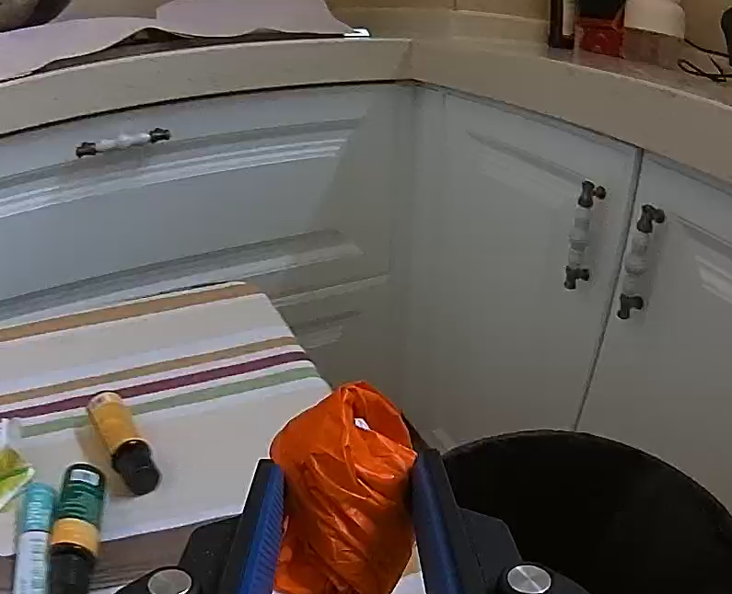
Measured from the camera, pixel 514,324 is 725 millimeters away.
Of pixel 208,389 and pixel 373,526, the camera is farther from pixel 208,389.
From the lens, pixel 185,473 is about 278 millimeters away.
